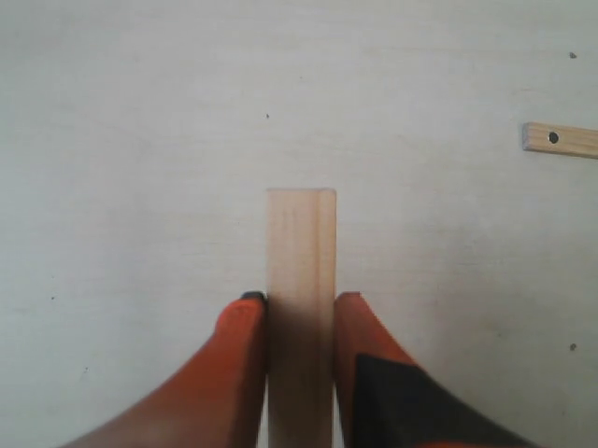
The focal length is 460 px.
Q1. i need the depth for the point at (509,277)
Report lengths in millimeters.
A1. 298 mm.

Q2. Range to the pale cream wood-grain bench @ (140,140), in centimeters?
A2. 26.2 cm.

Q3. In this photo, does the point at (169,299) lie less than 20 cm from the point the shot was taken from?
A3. No.

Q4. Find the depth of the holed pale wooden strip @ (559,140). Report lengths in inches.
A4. 12.4 in.

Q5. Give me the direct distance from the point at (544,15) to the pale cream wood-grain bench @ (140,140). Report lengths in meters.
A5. 0.298 m.

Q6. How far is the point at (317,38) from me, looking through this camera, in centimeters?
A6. 29.7 cm.

